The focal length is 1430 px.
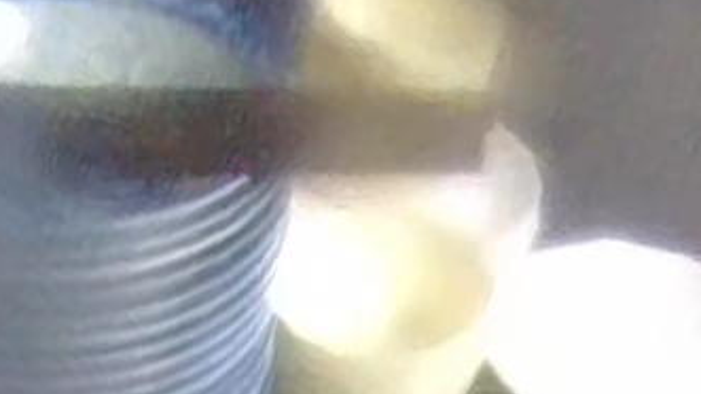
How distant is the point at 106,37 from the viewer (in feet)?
2.004

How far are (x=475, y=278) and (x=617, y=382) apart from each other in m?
0.088

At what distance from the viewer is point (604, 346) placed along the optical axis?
741 mm

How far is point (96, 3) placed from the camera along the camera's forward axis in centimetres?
60.1

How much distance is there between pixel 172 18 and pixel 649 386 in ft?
1.039

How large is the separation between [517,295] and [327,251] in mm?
103

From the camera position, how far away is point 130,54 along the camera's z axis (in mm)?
614

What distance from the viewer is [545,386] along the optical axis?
74.0 cm

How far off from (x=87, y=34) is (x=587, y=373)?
1.025ft

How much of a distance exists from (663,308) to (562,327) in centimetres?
5.4

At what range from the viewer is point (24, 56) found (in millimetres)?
618

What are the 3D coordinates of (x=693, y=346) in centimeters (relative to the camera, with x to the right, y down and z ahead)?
(17.5, 7.6, 74.5)

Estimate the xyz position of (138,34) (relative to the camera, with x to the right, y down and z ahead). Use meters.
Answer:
(-0.091, -0.070, 0.608)

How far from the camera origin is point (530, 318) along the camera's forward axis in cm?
73.7

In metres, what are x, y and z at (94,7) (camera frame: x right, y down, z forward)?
(-0.109, -0.081, 0.603)

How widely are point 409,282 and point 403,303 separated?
0.014 metres

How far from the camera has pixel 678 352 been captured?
74.4 cm

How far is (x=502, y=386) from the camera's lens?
0.739 metres
